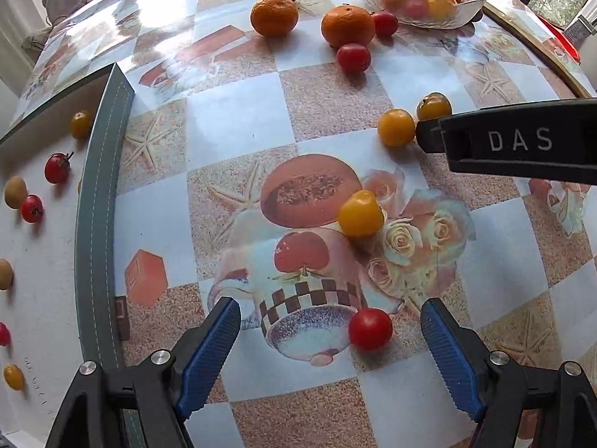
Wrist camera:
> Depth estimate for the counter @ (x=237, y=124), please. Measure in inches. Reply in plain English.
The distance from the camera to the counter @ (x=237, y=124) is 6.1 in.
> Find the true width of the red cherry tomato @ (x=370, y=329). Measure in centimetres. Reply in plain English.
In reality, the red cherry tomato @ (x=370, y=329) is 1.9 cm wide.
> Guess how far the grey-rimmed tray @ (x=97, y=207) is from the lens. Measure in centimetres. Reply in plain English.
The distance from the camera to the grey-rimmed tray @ (x=97, y=207) is 11.5 cm.
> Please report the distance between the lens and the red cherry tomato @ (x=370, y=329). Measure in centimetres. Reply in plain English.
From where the picture was taken, the red cherry tomato @ (x=370, y=329) is about 11.1 cm away.
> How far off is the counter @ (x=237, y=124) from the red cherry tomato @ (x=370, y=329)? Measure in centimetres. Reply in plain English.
The segment joining the red cherry tomato @ (x=370, y=329) and the counter @ (x=237, y=124) has a length of 13.5 cm.
